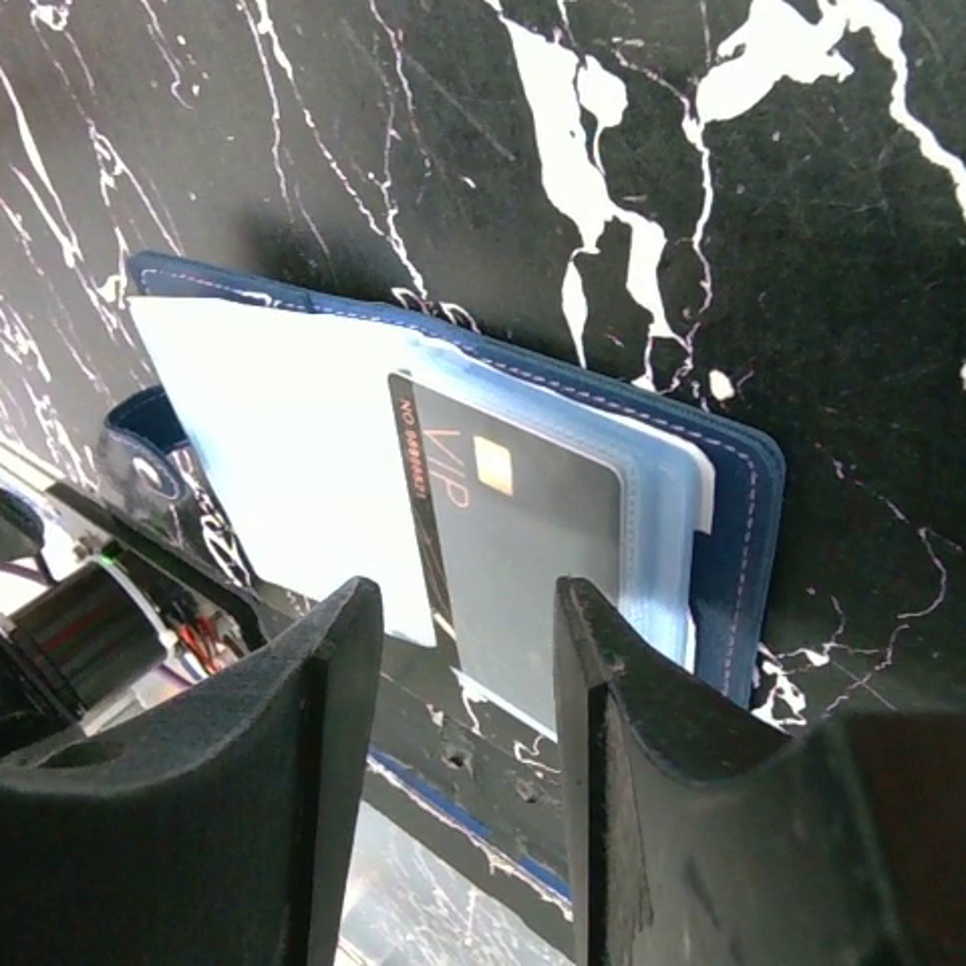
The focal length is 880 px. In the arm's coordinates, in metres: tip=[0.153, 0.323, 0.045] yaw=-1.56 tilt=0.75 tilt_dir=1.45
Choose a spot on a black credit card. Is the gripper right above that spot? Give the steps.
Black credit card: at (514, 498)
Spot straight below the gripper: (536, 530)
Gap right in the picture: about -0.005 m
Gap up in the picture: about 0.005 m
Picture right, in the arm's axes = (cos(yaw), sin(yaw)) = (cos(-1.56), sin(-1.56)) = (0.011, -1.000)
Picture up, in the arm's axes = (-sin(yaw), cos(yaw)) = (1.000, 0.011)
Move = gap right * picture right + gap up * picture up = -0.005 * (0.011, -1.000) + 0.005 * (1.000, 0.011) = (0.005, 0.005) m
Target = tip + move = (0.153, 0.323) + (0.005, 0.005) = (0.158, 0.328) m
Distance to move = sqrt(0.005^2 + 0.005^2) = 0.007 m
Lined up (within 0.02 m)? 0.007 < 0.02, so yes
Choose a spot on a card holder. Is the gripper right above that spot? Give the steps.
Card holder: at (751, 473)
Spot straight below the gripper: (536, 530)
Gap right in the picture: about 0.033 m
Gap up in the picture: about 0.031 m
Picture right, in the arm's axes = (cos(yaw), sin(yaw)) = (cos(-1.56), sin(-1.56)) = (0.011, -1.000)
Picture up, in the arm's axes = (-sin(yaw), cos(yaw)) = (1.000, 0.011)
Move = gap right * picture right + gap up * picture up = 0.033 * (0.011, -1.000) + 0.031 * (1.000, 0.011) = (0.031, -0.033) m
Target = tip + move = (0.153, 0.323) + (0.031, -0.033) = (0.184, 0.290) m
Distance to move = sqrt(0.031^2 + (-0.033)^2) = 0.045 m
Lined up (within 0.02 m)? 0.045 >= 0.02, so no
